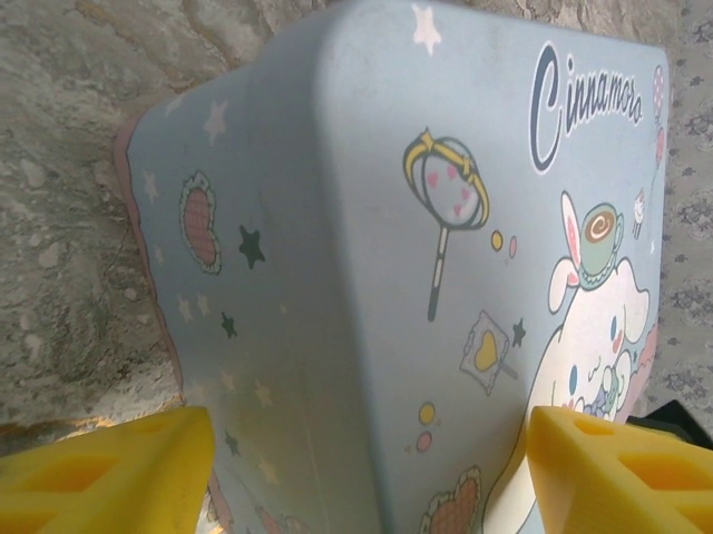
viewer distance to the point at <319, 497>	0.072 metres
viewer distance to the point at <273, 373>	0.070 metres
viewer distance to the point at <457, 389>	0.069 metres
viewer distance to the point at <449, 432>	0.068 metres
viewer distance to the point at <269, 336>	0.068 metres
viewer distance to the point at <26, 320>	0.089 metres
